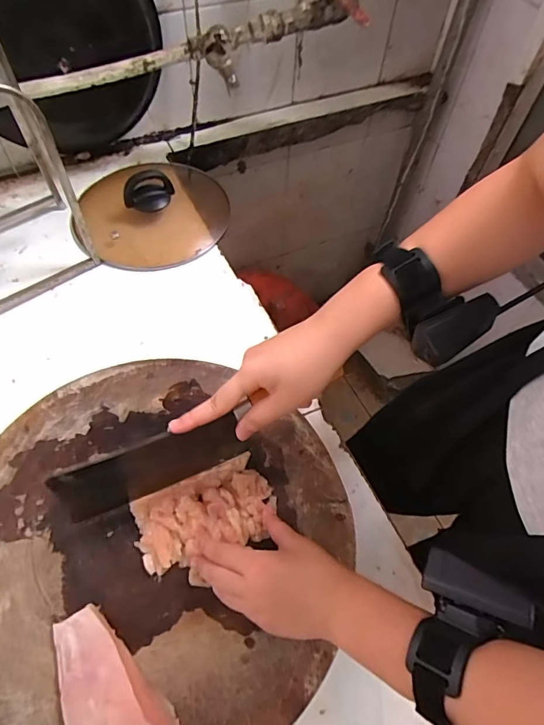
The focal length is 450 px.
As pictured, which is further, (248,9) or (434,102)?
(434,102)

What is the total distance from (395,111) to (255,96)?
36.9 centimetres

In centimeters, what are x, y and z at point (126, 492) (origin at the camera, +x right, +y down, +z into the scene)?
(-13.5, 12.0, 41.5)

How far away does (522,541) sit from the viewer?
13.84 inches

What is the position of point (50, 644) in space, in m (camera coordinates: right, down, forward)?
(-0.190, 0.242, 0.384)

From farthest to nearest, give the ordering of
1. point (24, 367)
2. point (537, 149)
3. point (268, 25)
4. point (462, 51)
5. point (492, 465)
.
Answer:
point (462, 51)
point (268, 25)
point (24, 367)
point (492, 465)
point (537, 149)

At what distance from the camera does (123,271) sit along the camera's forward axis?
655mm

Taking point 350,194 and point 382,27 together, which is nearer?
point 382,27

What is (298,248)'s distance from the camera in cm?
131.9

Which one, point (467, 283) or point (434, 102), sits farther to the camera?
point (434, 102)

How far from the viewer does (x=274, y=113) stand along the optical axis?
0.923 metres

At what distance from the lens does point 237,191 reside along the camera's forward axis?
1.062m

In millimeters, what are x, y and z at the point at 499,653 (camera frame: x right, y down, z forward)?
(142, 182, 279)

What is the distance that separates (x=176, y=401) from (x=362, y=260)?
1084 millimetres

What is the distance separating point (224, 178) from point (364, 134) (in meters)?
0.364

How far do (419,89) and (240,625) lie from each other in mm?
1074

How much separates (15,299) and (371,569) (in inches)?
21.93

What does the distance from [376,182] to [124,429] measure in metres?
1.039

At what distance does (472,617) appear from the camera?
300 mm

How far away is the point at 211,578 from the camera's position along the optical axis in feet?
1.219

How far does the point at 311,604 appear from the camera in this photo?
0.336 meters

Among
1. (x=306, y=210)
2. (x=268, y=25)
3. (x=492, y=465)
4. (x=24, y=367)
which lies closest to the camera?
(x=492, y=465)

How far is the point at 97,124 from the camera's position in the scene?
0.757 m
